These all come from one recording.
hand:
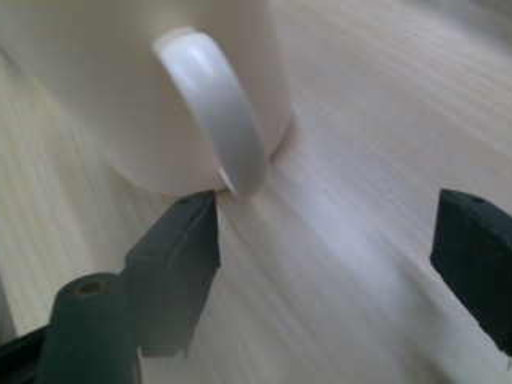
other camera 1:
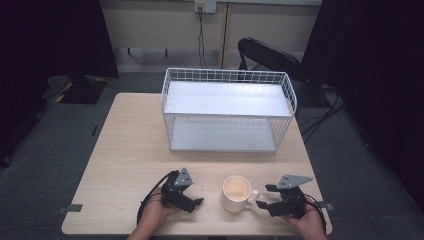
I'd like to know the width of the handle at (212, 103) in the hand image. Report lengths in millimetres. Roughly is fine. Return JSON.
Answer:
{"value_mm": 14}
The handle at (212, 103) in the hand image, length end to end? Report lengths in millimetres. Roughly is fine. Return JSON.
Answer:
{"value_mm": 43}
